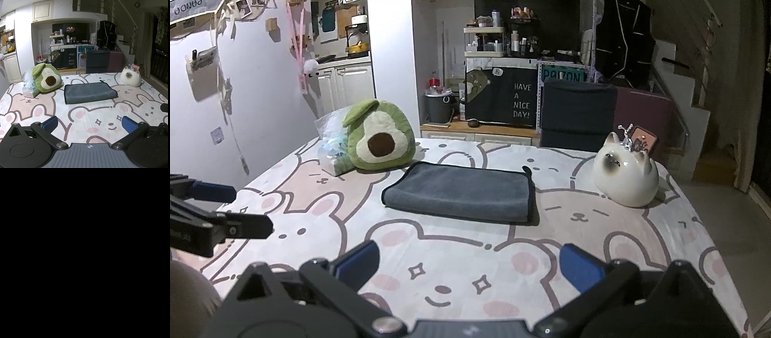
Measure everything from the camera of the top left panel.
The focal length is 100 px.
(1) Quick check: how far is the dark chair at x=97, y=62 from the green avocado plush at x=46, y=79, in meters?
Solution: Somewhere around 0.996 m.
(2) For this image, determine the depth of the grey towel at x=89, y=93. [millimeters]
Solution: 546 mm.
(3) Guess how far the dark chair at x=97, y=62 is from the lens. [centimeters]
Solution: Estimated at 139.7 cm.
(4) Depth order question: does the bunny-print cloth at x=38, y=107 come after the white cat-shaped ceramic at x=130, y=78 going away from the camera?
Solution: Nope.
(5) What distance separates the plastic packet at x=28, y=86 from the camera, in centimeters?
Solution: 49.9 cm or so.
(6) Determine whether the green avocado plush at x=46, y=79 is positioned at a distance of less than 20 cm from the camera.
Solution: Nope.
